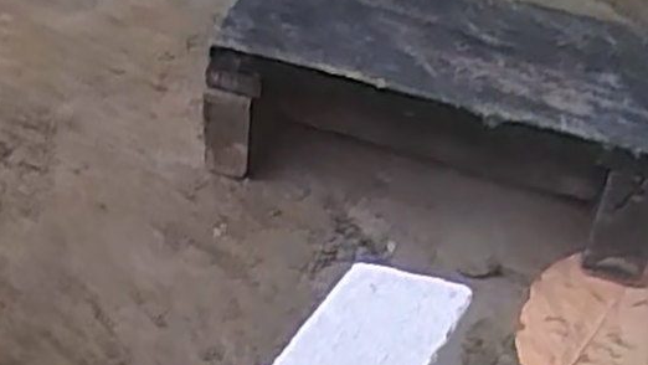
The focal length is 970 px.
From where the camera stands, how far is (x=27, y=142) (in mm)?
934

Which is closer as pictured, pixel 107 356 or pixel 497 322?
pixel 107 356

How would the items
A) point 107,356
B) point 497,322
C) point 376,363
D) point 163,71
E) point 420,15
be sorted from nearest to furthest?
point 376,363 < point 107,356 < point 497,322 < point 420,15 < point 163,71

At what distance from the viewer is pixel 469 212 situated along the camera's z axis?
0.932 meters

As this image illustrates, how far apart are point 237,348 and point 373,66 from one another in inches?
10.54

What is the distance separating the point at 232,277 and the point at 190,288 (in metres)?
0.039

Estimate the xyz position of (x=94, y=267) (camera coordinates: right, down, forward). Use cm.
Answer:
(-19.4, 7.2, 81.9)

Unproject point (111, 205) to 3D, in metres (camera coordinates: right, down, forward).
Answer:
(-0.193, 0.021, 0.880)

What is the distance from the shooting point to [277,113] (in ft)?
2.884

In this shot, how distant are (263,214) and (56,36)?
34.5cm

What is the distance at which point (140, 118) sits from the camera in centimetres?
98.2

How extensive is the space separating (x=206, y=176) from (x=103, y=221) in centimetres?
11.1

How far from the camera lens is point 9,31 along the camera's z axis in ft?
3.437

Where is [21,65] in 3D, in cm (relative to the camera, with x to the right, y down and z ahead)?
(-31.8, -12.3, 102.2)

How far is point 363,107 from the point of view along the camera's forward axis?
34.18 inches

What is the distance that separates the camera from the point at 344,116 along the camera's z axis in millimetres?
890

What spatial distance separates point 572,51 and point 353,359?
0.462m

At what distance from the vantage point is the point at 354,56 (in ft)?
2.769

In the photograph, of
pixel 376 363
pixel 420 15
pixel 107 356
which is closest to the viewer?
pixel 376 363

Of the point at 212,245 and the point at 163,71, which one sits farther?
the point at 163,71

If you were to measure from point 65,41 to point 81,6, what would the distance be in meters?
0.099

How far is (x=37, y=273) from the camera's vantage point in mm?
799

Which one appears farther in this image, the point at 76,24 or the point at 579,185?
the point at 76,24
